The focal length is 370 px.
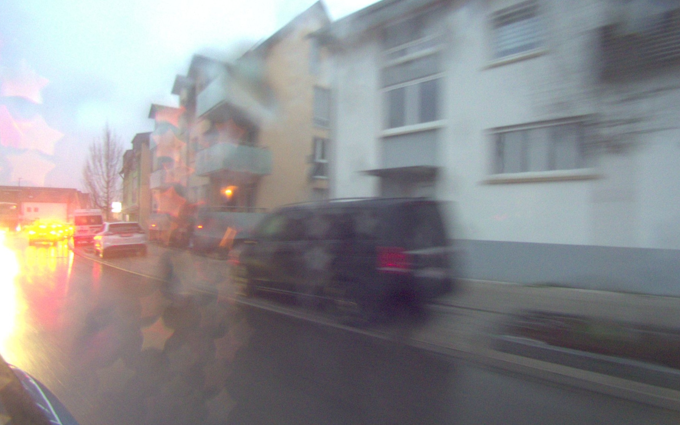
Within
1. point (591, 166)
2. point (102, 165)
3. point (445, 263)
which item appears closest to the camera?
point (445, 263)

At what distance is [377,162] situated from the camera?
1120cm

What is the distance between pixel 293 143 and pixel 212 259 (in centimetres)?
715

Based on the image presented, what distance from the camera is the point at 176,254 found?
767 inches

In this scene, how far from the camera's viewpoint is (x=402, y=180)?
423 inches

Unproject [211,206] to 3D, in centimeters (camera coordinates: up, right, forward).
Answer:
(27, -640, 1858)

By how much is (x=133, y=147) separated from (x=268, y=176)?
23933 mm

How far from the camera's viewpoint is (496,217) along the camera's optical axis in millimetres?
8852

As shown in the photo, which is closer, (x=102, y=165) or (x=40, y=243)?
(x=102, y=165)

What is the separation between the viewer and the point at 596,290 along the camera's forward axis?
7.44m

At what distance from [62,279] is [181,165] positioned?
42.8ft

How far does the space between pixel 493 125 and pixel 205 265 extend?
1113cm

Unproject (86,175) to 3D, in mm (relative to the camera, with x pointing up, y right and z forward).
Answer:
(2019, -14491, 21273)

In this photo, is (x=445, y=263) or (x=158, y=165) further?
(x=158, y=165)

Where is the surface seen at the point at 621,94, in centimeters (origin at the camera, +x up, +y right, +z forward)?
(131, 322, 426)

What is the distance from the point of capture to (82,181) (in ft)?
69.4

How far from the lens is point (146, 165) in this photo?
30288 mm

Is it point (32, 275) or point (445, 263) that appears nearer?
point (445, 263)

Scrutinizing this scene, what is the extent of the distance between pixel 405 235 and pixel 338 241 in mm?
1189

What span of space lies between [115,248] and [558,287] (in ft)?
56.9

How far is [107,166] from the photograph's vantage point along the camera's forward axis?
71.8 ft

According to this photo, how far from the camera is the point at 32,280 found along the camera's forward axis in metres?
10.8

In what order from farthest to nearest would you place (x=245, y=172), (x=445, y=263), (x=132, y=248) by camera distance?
(x=132, y=248) > (x=245, y=172) > (x=445, y=263)
